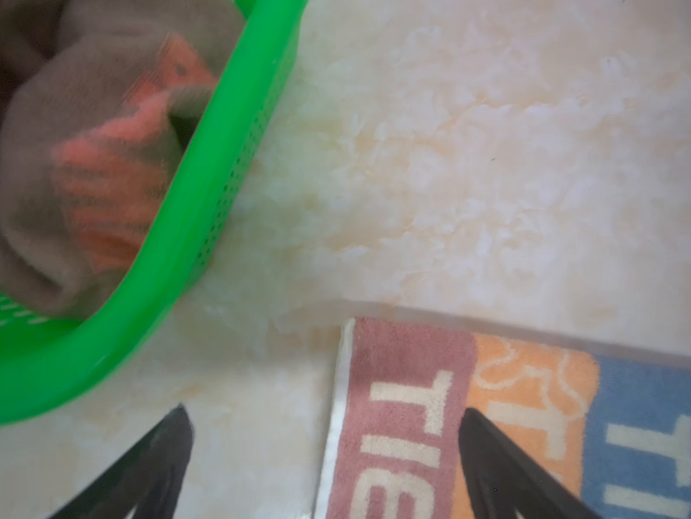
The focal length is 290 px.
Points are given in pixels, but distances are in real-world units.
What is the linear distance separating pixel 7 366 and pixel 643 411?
27.7 centimetres

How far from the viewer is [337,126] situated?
19.1 centimetres

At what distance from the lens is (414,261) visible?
0.591 feet

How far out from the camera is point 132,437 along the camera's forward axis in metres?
0.159

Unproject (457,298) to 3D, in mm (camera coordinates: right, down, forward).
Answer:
(65, 21, 178)

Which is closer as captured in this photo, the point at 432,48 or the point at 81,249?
the point at 81,249

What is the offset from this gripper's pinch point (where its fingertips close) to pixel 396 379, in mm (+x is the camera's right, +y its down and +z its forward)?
(37, 13, 75)

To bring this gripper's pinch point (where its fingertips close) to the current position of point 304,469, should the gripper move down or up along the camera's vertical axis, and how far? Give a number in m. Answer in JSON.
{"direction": "down", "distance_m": 0.059}

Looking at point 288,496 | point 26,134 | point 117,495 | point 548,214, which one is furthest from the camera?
point 548,214

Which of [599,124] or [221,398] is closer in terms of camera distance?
[221,398]

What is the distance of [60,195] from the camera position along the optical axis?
0.342 ft

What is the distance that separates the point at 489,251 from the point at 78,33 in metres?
0.232

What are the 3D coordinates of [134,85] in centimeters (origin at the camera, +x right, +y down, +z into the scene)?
(-9.6, -7.4, 12.4)

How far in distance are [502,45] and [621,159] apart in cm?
10.1

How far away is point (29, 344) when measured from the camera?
0.088 m

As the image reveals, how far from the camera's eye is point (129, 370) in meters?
0.164

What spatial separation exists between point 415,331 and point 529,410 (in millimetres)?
72

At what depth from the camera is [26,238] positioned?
103 mm

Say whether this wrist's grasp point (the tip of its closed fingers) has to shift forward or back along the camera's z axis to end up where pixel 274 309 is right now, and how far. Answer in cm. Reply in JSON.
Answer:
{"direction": "forward", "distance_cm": 7.9}

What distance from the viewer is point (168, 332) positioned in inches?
6.62

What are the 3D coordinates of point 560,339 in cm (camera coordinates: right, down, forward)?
(12.2, 4.3, 17.7)

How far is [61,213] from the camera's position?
109mm

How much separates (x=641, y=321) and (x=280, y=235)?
0.214m

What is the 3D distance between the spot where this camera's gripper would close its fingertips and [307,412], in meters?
0.079

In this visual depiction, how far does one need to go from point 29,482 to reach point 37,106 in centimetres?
19.3

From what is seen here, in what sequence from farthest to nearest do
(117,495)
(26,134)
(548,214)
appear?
(548,214), (26,134), (117,495)

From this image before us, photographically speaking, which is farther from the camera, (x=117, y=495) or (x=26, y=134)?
(x=26, y=134)
